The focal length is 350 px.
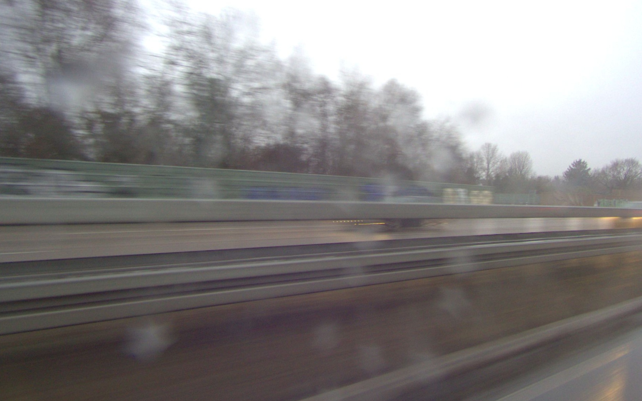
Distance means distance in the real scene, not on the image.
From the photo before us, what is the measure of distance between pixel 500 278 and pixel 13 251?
6209mm

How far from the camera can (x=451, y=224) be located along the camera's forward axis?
195 inches

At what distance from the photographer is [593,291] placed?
552 centimetres

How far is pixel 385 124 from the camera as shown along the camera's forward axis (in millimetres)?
23579

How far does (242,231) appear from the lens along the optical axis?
3.18 meters

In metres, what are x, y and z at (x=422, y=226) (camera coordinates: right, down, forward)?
(1.23, 0.31, 4.33)

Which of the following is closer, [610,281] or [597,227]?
[610,281]

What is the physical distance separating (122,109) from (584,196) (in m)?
50.3

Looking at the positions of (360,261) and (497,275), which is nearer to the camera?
(360,261)

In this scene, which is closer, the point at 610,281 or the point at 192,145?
the point at 610,281

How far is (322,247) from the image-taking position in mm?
4321

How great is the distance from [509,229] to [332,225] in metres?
3.42

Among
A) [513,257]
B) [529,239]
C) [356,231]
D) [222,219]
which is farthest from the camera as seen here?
[529,239]

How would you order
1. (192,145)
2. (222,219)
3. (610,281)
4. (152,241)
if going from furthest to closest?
1. (192,145)
2. (610,281)
3. (222,219)
4. (152,241)

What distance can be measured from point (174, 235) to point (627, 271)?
8.16m

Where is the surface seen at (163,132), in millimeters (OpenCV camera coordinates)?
(-9719, -4024, 21892)

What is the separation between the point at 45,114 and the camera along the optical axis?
47.8ft

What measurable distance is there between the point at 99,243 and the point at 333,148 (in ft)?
69.1

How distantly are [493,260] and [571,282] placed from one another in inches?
87.1

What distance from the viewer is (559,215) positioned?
612 cm

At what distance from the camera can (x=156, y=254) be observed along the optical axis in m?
3.37

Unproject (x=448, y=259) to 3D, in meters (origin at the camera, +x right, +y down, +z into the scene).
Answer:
(1.59, 0.71, 4.42)

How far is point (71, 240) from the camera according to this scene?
2.53m
